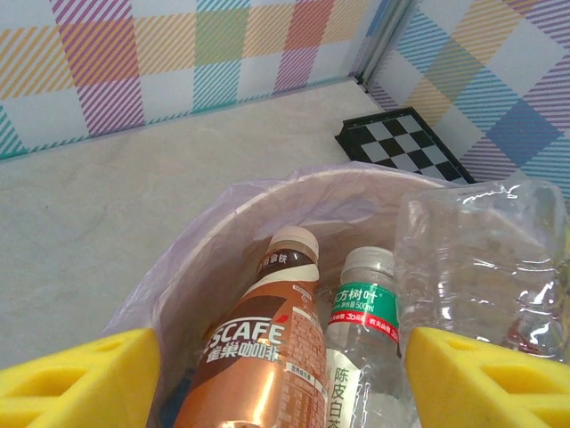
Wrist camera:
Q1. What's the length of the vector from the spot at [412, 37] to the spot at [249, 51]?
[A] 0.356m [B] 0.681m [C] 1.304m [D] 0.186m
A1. A

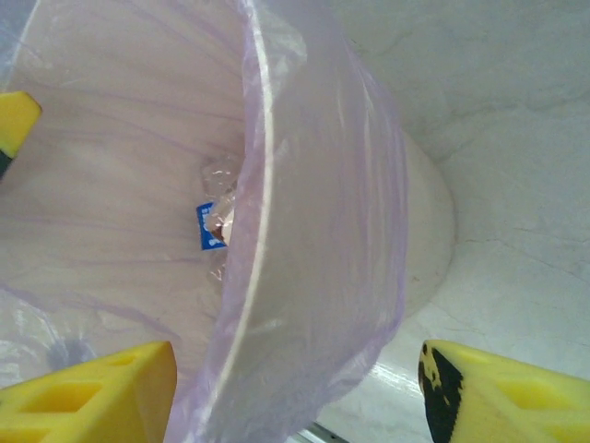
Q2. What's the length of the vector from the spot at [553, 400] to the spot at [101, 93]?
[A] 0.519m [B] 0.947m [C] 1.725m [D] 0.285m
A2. D

